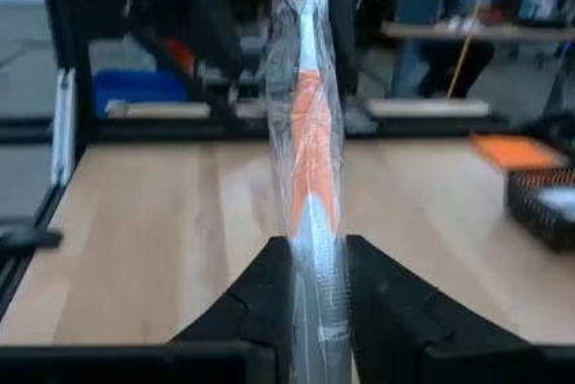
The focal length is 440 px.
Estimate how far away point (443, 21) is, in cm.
224.1
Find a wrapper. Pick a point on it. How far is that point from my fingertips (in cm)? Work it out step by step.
Where the fingertips would meet: pixel (313, 253), depth ≈ 10.9 cm
Wrapper: pixel (316, 373), depth ≈ 9.4 cm
Ahead = object depth − fingertip depth = 9.4 − 10.9 = -1.5 cm
Right of the fingertips ≈ -0.1 cm
Down from the fingertips ≈ 2.3 cm
Straight-line distance = √(ahead² + right² + down²) = √((-1.5)² + (-0.1)² + 2.3²) = 2.7 cm
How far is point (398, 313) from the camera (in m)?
0.07
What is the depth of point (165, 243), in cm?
44.4
